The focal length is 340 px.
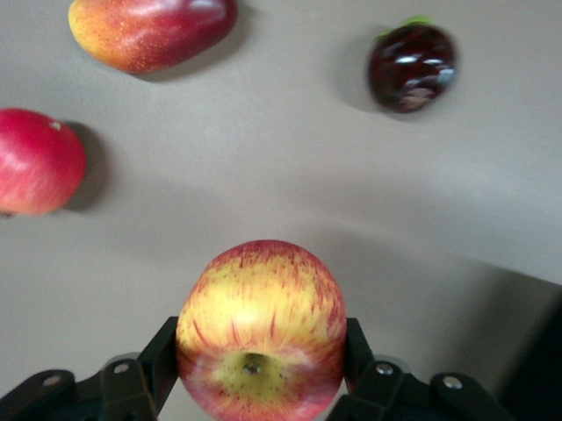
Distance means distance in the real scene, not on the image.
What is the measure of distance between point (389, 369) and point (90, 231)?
0.293m

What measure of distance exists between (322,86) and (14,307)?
35.7cm

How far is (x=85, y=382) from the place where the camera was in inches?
4.34

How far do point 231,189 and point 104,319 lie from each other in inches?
7.08

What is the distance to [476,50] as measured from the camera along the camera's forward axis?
0.263 m

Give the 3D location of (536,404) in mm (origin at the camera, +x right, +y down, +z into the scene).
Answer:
(233, 176, 312)

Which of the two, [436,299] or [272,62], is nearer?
[272,62]

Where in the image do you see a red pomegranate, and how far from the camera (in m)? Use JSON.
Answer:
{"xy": [36, 162], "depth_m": 0.236}

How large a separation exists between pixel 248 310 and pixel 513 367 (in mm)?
308

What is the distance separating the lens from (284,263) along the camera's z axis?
0.133 m

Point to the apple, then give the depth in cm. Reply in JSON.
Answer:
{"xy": [260, 321], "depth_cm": 12.1}

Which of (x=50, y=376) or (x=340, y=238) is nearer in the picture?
(x=50, y=376)

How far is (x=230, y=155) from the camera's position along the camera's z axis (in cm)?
28.9

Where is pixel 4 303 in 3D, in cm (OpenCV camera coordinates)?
(-27.2, 8.7, 32.9)

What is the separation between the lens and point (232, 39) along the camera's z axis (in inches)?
10.73

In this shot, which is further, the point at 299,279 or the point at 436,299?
the point at 436,299

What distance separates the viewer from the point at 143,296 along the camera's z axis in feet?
1.043

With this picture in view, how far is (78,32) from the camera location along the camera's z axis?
23.8 cm

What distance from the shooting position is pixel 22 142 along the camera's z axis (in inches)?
9.22
